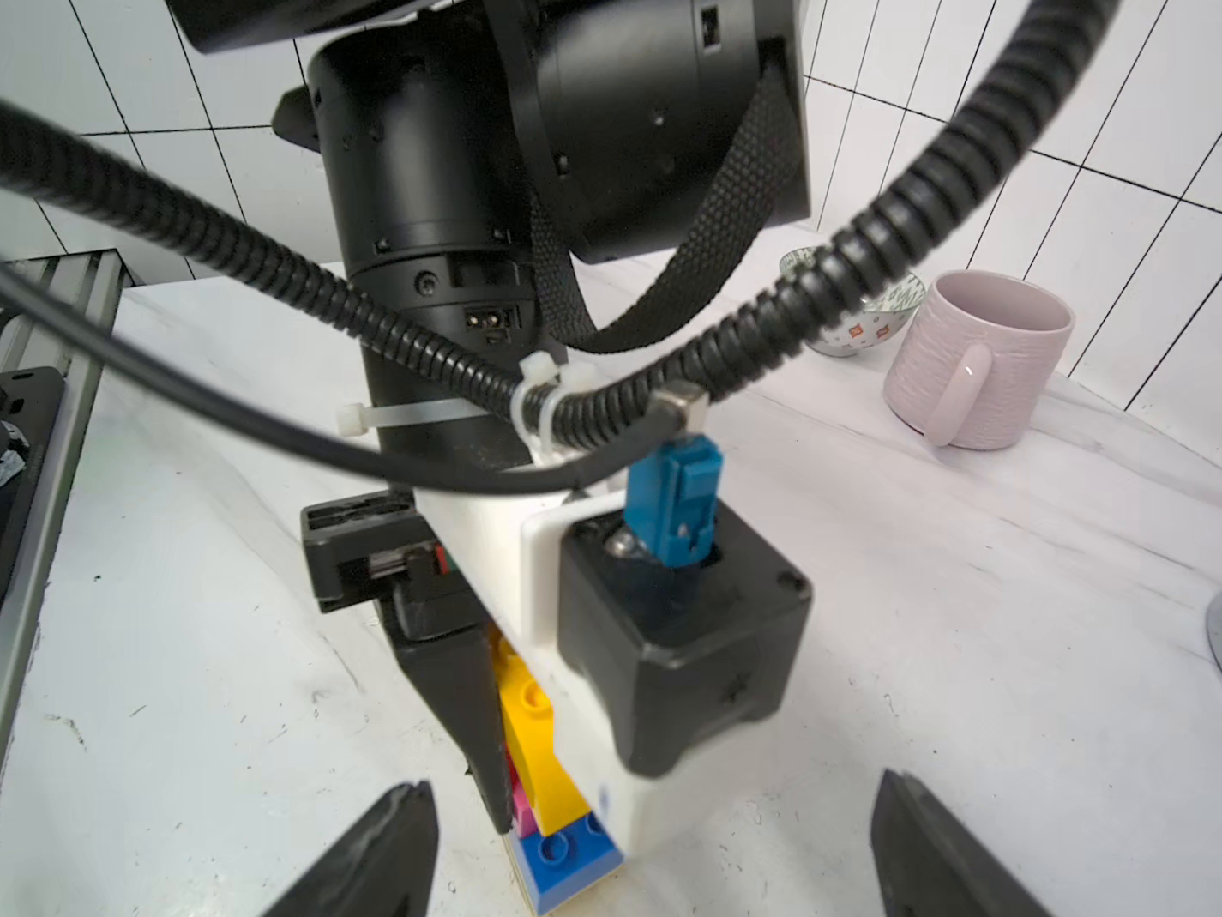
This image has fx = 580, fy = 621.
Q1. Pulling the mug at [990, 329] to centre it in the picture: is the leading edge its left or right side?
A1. left

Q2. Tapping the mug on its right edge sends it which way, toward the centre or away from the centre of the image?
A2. toward the centre

